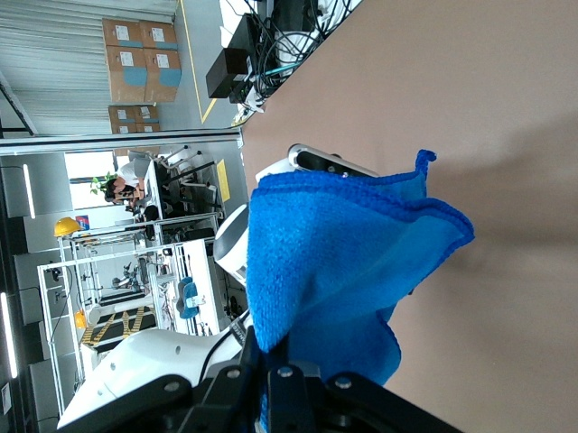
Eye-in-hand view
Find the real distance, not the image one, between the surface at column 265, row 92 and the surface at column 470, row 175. 70.5 cm.
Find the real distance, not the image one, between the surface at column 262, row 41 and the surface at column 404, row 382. 91.6 cm.
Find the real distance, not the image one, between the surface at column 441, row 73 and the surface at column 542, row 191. 23.0 cm.
